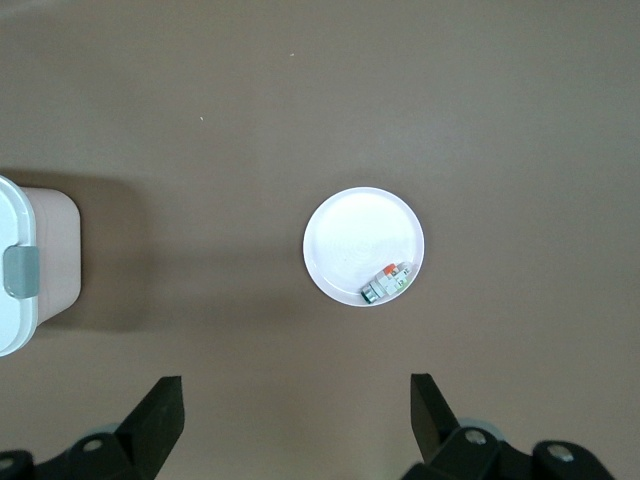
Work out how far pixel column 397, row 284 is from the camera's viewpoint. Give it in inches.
approx. 23.1 inches
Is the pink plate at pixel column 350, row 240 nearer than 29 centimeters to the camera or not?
nope
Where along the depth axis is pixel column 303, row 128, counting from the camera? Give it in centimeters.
approx. 59.2 centimeters
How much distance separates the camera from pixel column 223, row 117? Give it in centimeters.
approx. 59.5 centimeters
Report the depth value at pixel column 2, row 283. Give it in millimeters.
approx. 477 millimeters
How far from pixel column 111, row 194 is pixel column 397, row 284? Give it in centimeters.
approx. 47.5 centimeters
